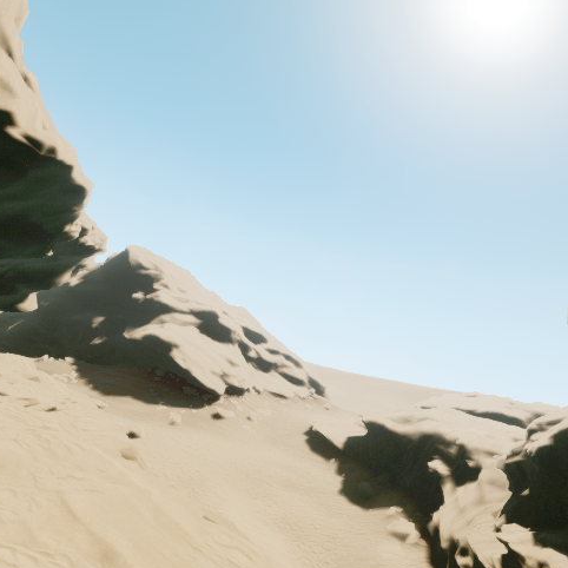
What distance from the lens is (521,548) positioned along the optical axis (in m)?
13.1

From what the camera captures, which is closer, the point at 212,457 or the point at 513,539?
the point at 513,539

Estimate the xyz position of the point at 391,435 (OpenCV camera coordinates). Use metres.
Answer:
(9.59, 13.63, 32.48)

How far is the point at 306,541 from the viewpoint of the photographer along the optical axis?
73.6 ft

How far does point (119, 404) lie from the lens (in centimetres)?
3864

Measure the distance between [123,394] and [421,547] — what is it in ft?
108

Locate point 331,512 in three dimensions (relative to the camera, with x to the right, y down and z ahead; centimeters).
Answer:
(354, 1706, 2660)

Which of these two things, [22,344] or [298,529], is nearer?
[298,529]

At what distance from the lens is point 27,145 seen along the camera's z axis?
7.71m

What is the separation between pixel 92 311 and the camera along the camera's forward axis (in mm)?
56810

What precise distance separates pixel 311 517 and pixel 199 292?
48.8 m

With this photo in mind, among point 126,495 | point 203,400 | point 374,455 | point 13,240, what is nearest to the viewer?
point 126,495

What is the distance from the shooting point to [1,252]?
13.1 m

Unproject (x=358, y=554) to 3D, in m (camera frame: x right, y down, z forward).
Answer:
(4.52, 16.43, 21.39)

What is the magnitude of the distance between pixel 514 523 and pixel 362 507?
14.0 meters

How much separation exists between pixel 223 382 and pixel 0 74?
4288 centimetres

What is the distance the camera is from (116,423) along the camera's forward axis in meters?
33.2

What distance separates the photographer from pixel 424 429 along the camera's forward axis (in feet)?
100

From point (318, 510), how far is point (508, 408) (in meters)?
30.4

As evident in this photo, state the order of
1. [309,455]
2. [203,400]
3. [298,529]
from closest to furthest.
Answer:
[298,529] → [309,455] → [203,400]

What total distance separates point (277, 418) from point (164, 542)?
1659 inches

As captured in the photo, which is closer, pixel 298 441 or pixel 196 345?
pixel 298 441

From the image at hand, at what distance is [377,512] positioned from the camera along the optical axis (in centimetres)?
2643
